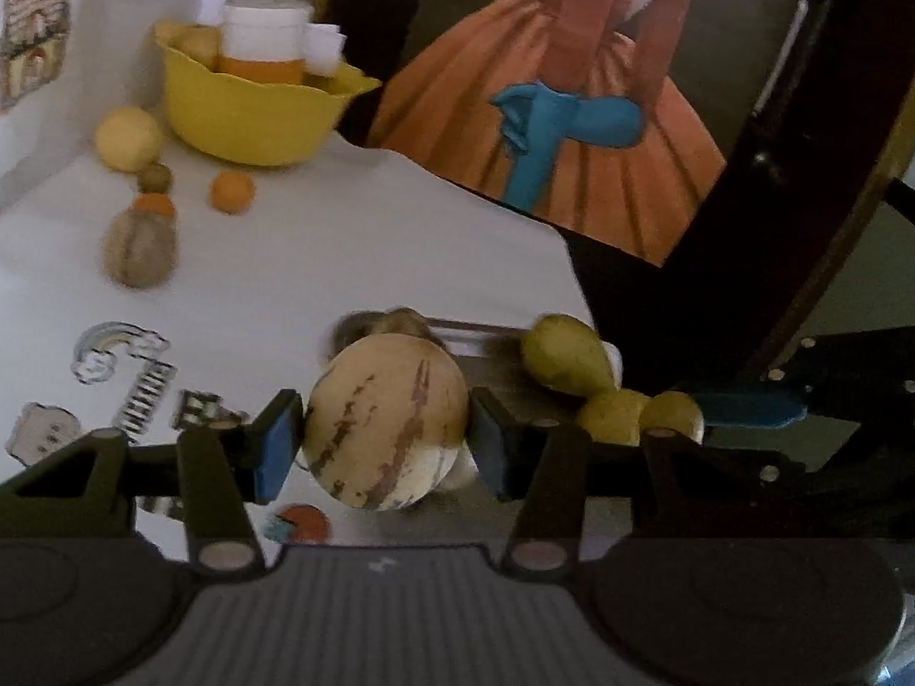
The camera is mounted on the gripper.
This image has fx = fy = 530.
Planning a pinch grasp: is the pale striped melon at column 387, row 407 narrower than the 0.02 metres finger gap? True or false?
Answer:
False
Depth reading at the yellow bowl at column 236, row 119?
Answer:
0.425 metres
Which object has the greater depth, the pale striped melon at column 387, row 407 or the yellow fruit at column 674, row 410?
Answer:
The yellow fruit
